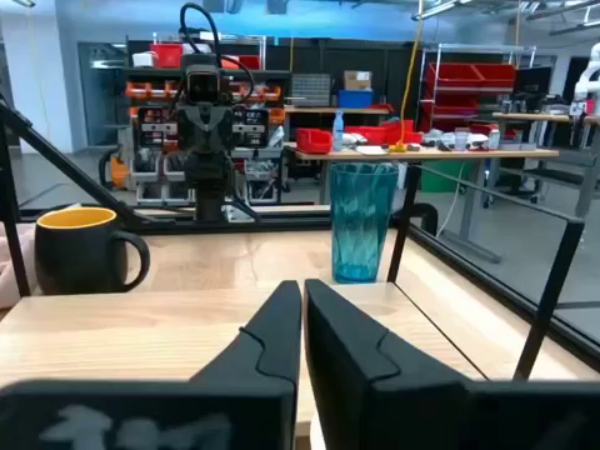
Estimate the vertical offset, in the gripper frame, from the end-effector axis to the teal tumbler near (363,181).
down by 0.071m

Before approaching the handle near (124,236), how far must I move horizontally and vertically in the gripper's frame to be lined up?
left by 0.169m, down by 0.120m

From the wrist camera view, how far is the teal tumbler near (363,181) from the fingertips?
approx. 0.426m

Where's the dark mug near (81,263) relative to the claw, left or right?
left

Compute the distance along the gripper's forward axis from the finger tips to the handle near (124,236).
approx. 0.339m

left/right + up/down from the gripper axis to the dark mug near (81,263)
left by 0.210m, down by 0.140m

